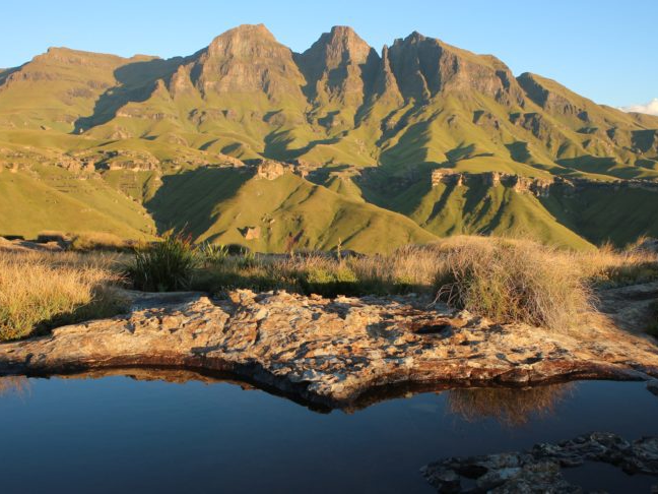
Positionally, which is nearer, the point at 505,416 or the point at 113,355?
the point at 505,416

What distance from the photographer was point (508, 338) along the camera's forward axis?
315 inches

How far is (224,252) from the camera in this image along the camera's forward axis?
18020 millimetres

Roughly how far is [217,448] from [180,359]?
8.95 feet

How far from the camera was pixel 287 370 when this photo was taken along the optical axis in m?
7.22

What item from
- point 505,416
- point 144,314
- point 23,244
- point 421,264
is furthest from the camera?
point 23,244

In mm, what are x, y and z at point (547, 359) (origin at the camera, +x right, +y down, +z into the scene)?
(2989, 1537, 7493)

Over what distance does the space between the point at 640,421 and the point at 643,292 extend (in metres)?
7.43

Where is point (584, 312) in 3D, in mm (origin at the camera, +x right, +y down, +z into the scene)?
(4626, 1192, 9871)

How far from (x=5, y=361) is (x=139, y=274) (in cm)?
507

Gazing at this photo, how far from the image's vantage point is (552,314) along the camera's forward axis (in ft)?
29.0

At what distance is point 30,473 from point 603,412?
225 inches

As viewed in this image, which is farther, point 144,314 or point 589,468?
point 144,314

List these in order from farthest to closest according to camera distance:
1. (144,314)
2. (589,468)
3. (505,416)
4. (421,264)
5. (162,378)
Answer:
(421,264) → (144,314) → (162,378) → (505,416) → (589,468)

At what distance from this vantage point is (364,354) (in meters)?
7.59

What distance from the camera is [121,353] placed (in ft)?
26.4

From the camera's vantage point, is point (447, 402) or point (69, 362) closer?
point (447, 402)

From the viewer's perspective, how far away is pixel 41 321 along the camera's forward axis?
29.9 ft

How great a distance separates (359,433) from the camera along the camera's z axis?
5698mm

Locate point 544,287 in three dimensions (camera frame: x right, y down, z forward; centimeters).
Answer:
(357, 67, 908)

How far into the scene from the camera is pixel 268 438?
18.5 ft

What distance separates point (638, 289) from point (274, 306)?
8.74 metres

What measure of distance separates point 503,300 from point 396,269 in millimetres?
3573
